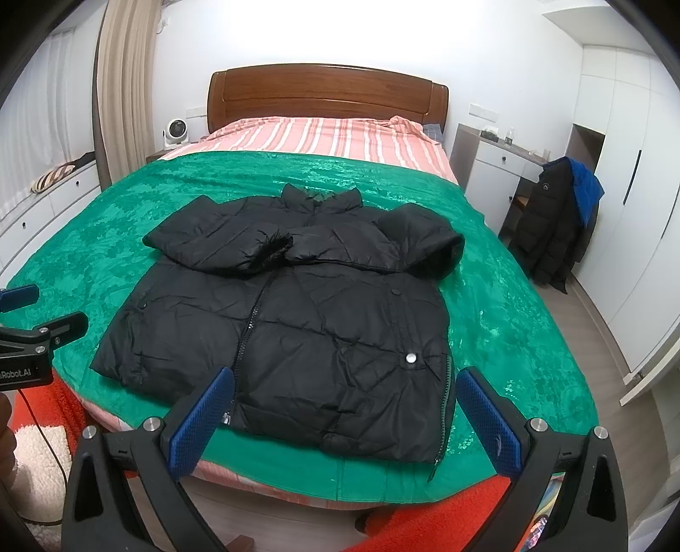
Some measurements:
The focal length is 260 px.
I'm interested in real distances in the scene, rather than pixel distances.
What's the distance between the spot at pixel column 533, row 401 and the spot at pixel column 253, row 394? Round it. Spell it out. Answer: forty centimetres
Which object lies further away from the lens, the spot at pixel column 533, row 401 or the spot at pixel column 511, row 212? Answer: the spot at pixel column 511, row 212
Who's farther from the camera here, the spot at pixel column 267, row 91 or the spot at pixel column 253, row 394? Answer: the spot at pixel column 267, row 91
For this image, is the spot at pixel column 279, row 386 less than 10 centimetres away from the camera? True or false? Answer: false
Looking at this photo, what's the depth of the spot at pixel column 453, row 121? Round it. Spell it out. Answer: one hundred seventy-five centimetres
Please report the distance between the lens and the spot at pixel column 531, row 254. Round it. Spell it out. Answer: one hundred forty-three centimetres
